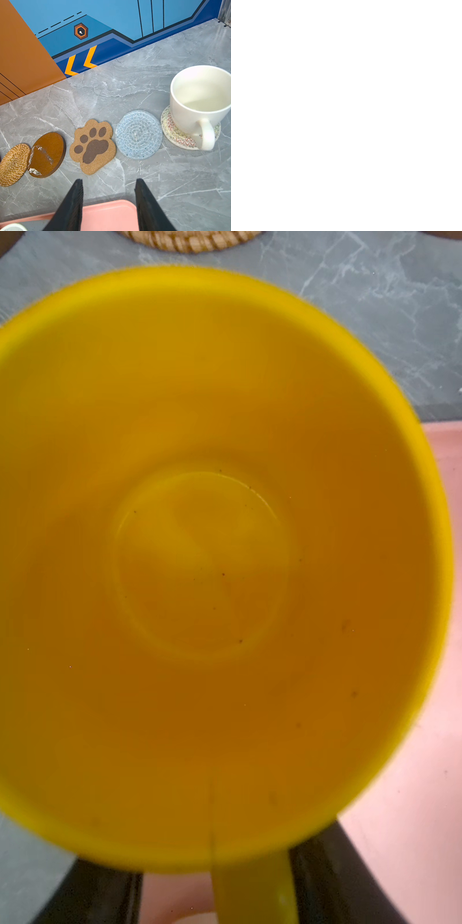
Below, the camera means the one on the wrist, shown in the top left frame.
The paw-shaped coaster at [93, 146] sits 22.2 cm from the gripper's fingertips.
